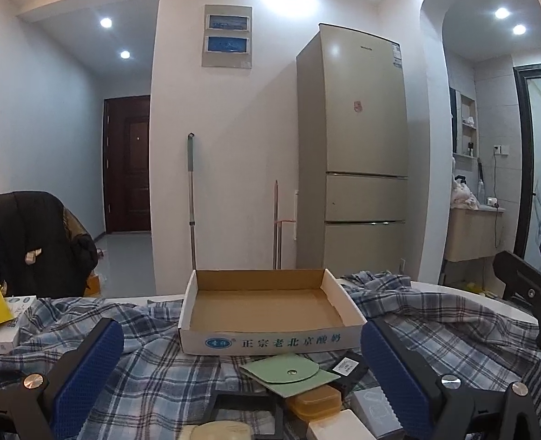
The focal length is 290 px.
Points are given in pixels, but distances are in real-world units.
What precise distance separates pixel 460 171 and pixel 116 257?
3706mm

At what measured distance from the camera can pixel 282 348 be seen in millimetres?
326

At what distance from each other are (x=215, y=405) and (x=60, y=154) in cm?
327.8

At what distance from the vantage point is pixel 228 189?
1.77 metres

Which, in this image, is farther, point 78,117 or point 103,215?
point 103,215

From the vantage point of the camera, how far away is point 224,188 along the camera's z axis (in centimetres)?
175.9

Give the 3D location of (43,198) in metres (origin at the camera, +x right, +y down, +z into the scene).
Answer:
(-1.144, -0.132, 1.117)

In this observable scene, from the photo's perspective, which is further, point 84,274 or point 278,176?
point 278,176

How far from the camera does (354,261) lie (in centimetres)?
150.5

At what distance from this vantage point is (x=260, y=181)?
1805 mm

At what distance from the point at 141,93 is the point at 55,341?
14.574ft

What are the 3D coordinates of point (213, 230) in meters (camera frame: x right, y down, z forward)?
(-0.361, 0.064, 1.777)

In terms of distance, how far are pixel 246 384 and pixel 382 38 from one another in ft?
5.77

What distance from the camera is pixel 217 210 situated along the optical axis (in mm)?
1767

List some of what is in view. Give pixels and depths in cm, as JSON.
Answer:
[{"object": "amber case", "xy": [313, 402], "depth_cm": 20.6}]

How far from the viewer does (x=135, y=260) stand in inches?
113.72

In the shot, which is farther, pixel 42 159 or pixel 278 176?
pixel 42 159

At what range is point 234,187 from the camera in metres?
1.77
